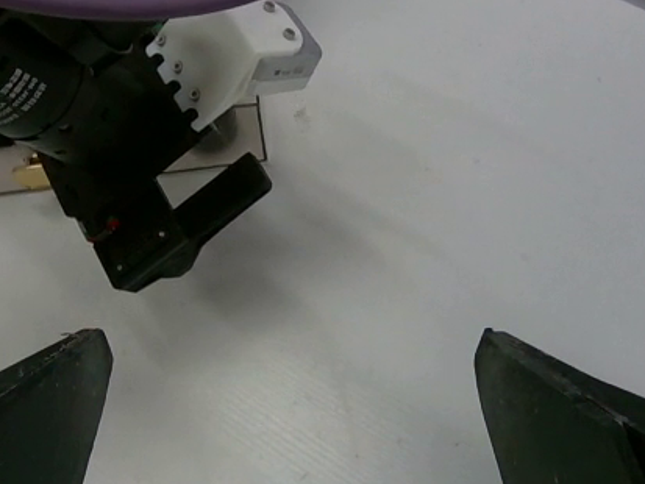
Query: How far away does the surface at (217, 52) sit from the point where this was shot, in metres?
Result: 0.294 m.
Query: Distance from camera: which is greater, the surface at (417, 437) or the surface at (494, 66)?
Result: The surface at (494, 66).
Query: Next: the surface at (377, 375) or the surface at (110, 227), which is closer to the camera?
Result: The surface at (110, 227).
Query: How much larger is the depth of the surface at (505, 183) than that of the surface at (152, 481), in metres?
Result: 0.091 m.
